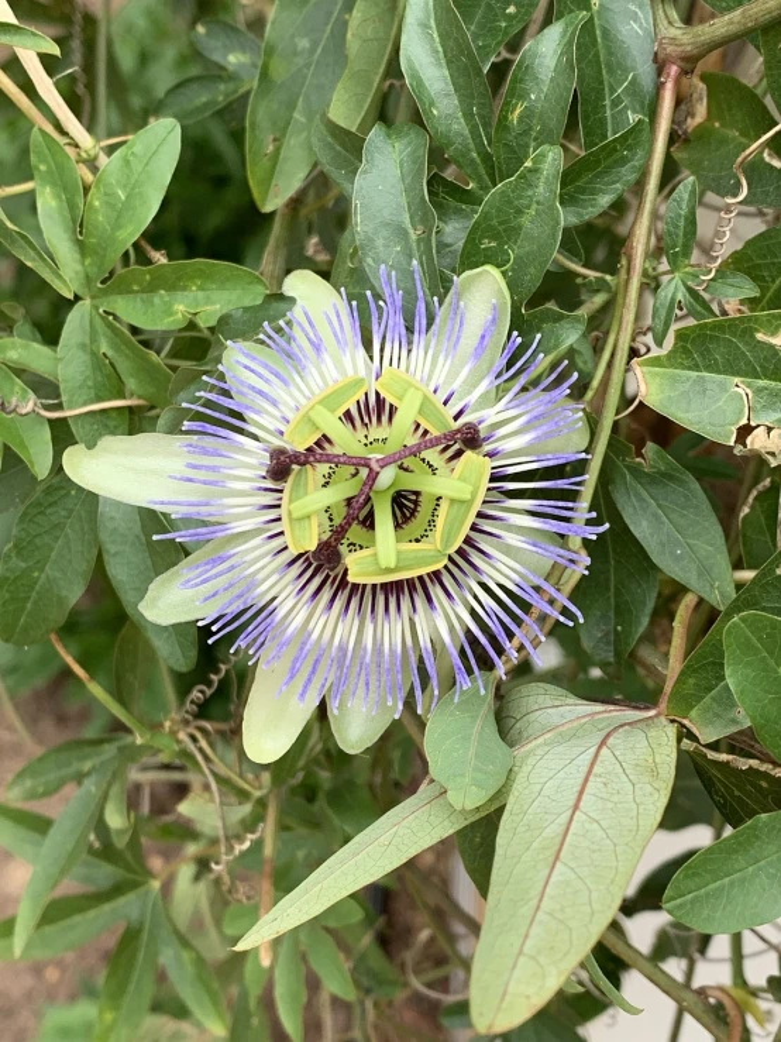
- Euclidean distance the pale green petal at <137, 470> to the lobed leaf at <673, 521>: 8.7cm
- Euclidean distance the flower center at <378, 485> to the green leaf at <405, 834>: 5.6cm
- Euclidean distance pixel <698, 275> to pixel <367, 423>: 5.9cm
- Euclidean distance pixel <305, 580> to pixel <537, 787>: 5.5cm
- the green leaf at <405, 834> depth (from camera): 20.1cm
